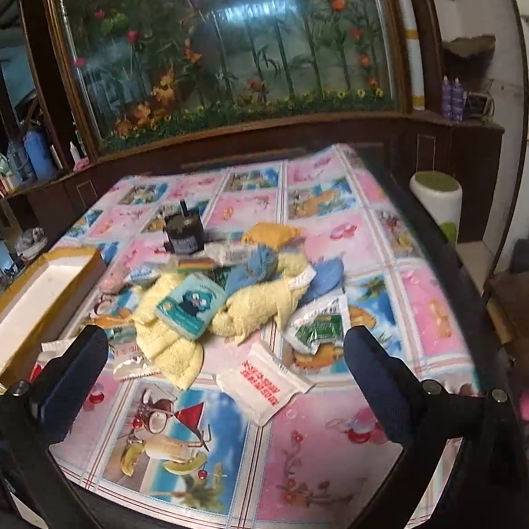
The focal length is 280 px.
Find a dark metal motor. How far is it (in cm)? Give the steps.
Position in the image: (186, 233)
Edge pixels: (165, 234), (201, 223)
Size in the image = √((201 - 165)² + (234 - 223)²) = 38 px
Real size ≈ 6.0 cm
Depth = focal length × real size / size in the image = 280 × 6.0 / 38 = 44.2 cm
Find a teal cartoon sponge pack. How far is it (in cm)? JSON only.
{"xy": [190, 306], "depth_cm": 30.4}
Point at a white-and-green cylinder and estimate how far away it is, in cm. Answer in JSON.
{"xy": [438, 201], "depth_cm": 93.5}
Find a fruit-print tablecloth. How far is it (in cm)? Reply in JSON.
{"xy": [321, 462], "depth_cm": 17.5}
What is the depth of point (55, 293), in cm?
45.7
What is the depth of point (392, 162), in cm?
129.9
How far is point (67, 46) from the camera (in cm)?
119.9
